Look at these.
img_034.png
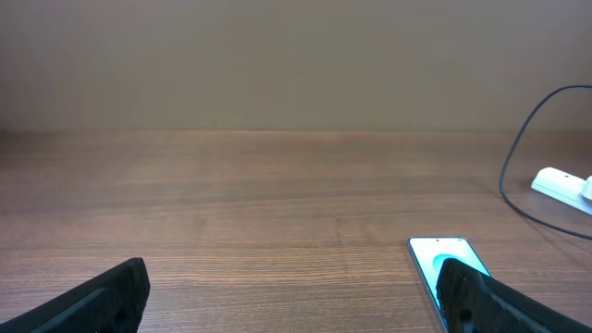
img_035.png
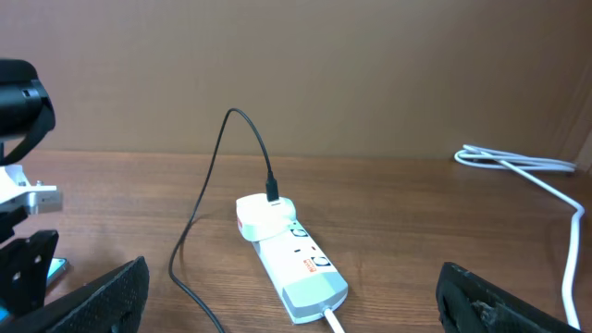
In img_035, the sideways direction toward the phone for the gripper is left.
